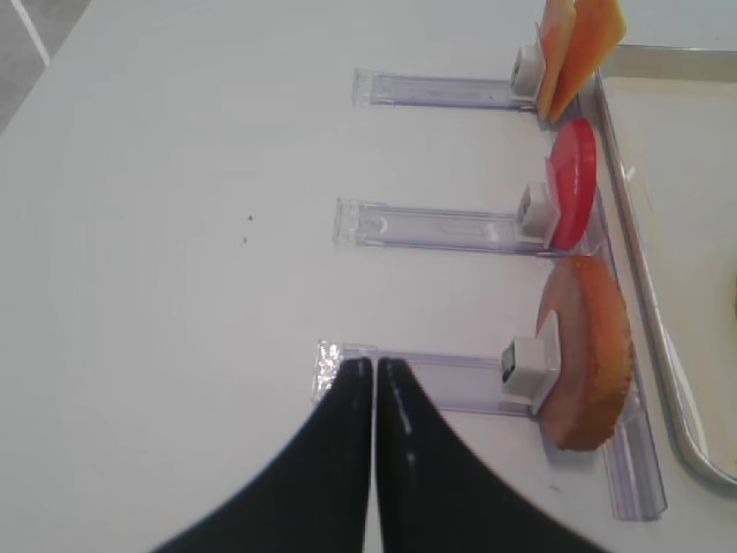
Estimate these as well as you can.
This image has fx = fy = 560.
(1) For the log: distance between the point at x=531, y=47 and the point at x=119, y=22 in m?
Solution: About 0.349 m
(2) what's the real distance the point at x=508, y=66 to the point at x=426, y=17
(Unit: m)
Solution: About 0.091 m
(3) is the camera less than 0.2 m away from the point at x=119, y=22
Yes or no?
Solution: No
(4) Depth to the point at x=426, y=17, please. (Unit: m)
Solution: About 0.508 m
